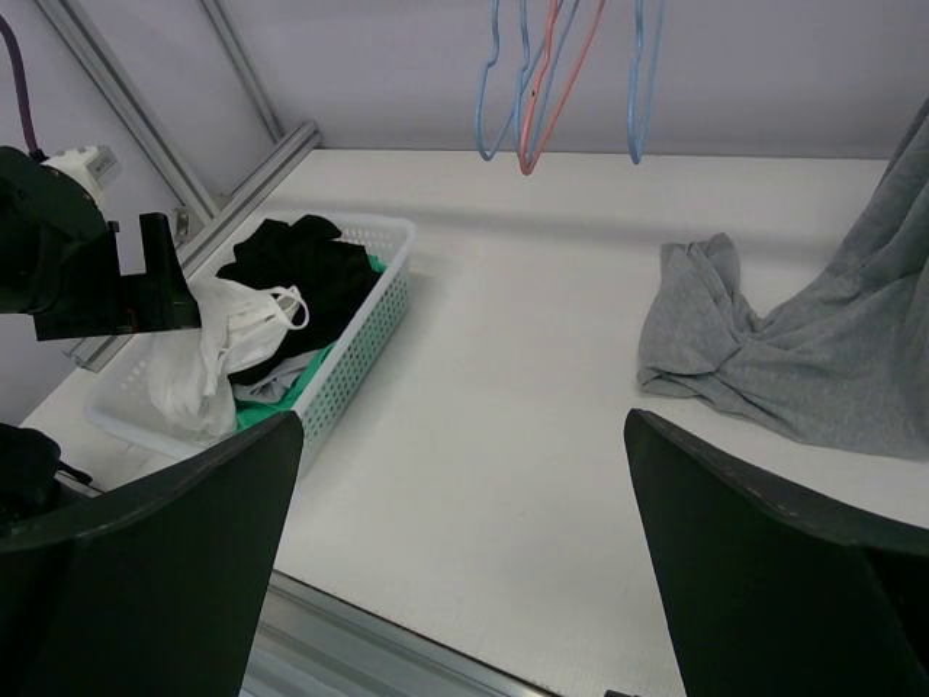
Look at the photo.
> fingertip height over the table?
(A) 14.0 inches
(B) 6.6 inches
(A) 14.0 inches
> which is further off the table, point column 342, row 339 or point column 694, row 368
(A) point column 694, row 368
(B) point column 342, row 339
(B) point column 342, row 339
